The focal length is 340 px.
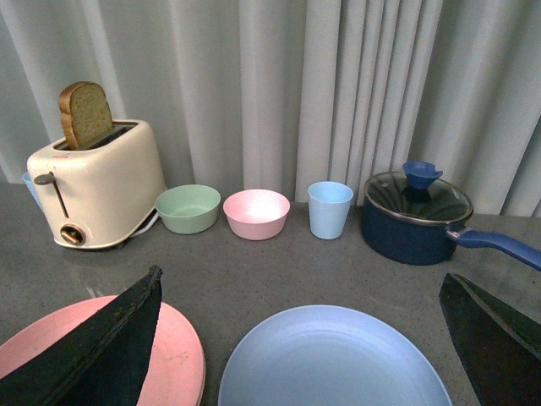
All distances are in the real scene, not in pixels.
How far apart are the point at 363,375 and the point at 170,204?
0.448 metres

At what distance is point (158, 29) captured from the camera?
58.1cm

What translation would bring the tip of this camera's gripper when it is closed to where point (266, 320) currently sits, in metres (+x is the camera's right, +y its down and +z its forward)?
(-0.013, 0.113, 0.301)

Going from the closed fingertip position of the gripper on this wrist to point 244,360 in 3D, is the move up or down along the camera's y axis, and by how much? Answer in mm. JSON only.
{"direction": "down", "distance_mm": 144}

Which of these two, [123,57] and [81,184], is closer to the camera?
[81,184]

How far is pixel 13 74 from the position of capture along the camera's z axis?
0.652m

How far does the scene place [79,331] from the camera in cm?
7.2

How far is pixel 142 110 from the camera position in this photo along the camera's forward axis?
654 mm

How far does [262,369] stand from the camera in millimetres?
369

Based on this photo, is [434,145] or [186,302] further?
[434,145]

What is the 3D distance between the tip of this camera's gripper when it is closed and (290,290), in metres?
0.395

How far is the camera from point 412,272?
51.8 centimetres

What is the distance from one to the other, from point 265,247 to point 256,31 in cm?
34.7

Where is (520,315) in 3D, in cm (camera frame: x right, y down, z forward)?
(5.9, 2.6, 7.9)

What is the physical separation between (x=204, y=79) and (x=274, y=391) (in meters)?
0.501

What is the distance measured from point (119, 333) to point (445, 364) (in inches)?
16.48

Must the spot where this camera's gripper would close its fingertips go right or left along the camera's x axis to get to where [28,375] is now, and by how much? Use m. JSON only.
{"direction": "left", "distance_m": 0.052}

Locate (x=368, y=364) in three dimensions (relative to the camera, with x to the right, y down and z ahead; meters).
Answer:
(0.110, 0.178, 0.376)

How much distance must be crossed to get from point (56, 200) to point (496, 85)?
0.729 meters

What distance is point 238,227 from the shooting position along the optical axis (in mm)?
574

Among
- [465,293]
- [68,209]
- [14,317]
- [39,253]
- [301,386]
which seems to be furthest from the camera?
[39,253]

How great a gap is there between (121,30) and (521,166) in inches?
30.00

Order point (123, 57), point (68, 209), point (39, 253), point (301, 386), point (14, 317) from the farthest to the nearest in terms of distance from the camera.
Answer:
point (123, 57) → point (39, 253) → point (68, 209) → point (14, 317) → point (301, 386)

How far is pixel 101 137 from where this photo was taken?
1.875 ft

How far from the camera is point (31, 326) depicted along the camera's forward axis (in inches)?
14.95

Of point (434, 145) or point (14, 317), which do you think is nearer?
point (14, 317)

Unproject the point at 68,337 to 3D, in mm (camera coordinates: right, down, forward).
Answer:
(-42, 27, 70)
